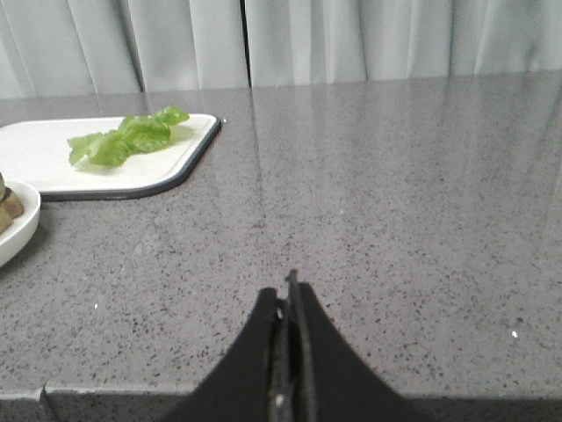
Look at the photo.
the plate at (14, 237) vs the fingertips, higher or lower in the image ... Higher
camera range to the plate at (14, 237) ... 29.1cm
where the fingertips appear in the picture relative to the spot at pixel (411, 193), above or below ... Below
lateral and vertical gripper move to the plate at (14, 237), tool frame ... Left 18.0cm and down 5.4cm
